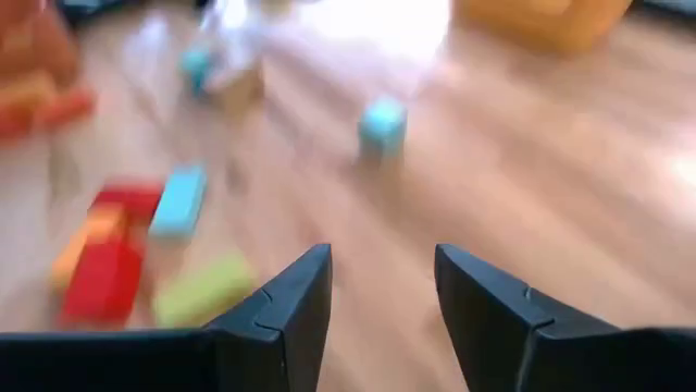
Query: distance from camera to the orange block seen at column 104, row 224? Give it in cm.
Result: 28.5 cm
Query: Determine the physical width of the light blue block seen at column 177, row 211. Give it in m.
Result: 0.032 m
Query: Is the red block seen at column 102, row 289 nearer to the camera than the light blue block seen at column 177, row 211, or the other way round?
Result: The red block
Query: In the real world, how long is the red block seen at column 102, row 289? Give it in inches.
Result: 2.3 in
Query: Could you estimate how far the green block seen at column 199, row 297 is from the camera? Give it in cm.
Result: 24.4 cm
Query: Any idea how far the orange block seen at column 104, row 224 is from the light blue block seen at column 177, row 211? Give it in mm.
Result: 61 mm
